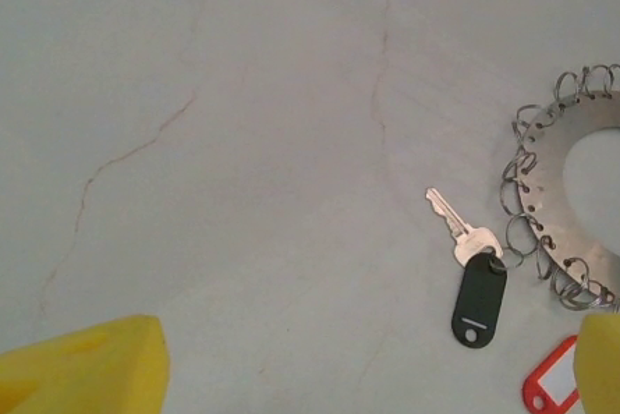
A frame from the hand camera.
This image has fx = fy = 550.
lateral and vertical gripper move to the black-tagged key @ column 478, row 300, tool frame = 56 mm to the right and 122 mm down
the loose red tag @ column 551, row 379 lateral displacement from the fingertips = 89 mm to the right
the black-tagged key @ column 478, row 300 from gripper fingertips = 197 mm
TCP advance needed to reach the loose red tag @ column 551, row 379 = 120 mm
